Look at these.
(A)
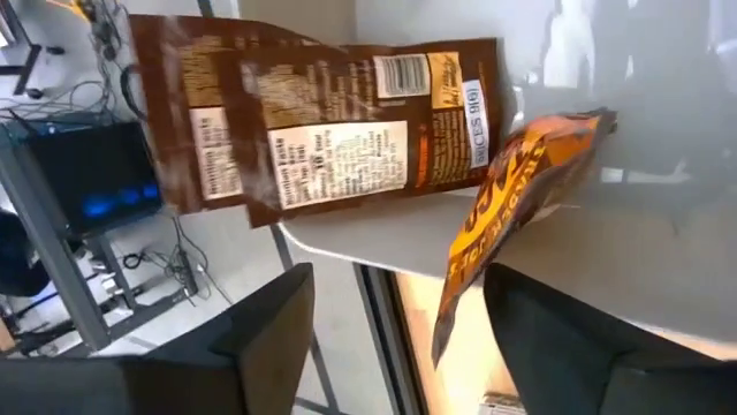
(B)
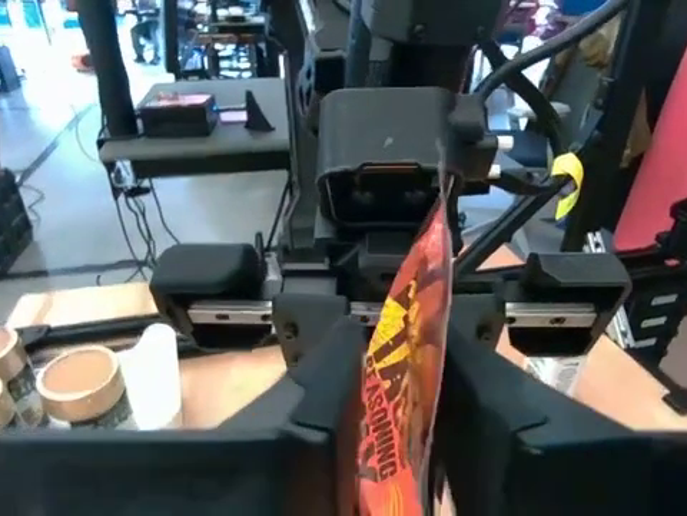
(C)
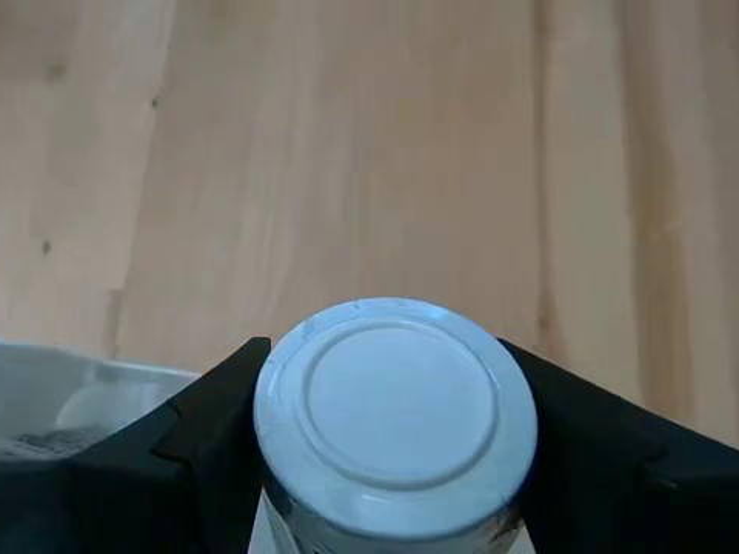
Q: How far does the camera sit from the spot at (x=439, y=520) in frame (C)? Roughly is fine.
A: Approximately 6 centimetres
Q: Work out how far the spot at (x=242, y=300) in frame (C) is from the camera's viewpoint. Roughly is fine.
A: Approximately 22 centimetres
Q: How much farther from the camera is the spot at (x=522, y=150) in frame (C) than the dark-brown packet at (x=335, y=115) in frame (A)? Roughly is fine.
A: 10 centimetres
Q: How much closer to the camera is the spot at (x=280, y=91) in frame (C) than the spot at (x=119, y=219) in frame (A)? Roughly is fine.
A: 156 centimetres
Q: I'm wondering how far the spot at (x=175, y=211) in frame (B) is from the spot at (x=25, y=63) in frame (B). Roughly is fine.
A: Approximately 313 centimetres
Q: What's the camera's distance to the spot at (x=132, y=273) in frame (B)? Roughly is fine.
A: Approximately 219 centimetres
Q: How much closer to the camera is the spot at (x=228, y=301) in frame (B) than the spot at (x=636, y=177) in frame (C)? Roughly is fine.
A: 7 centimetres
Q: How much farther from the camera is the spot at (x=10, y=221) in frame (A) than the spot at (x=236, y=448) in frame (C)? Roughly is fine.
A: 172 centimetres
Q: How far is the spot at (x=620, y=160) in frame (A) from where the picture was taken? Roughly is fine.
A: Approximately 16 centimetres
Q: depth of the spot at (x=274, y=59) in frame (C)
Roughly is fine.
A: Approximately 25 centimetres
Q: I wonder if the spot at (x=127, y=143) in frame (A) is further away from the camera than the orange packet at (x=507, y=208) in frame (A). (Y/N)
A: Y
